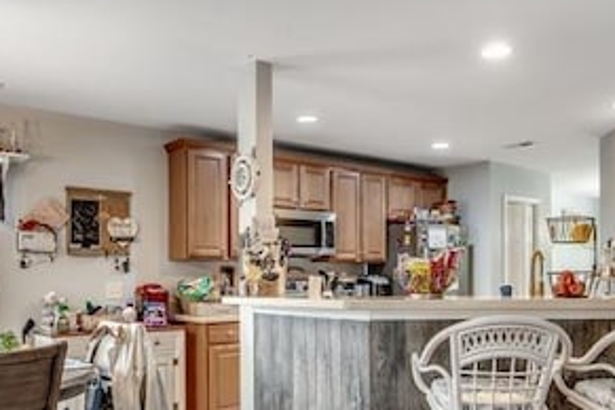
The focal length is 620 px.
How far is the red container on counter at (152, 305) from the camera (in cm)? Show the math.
Edges: (152, 283), (152, 327)
Actual span ≈ 34.8 cm
Span in pixels = 327 - 283 = 44 px
Depth = focal length * actual span / span in pixels = 620 * 34.8 / 44 = 490.4 cm
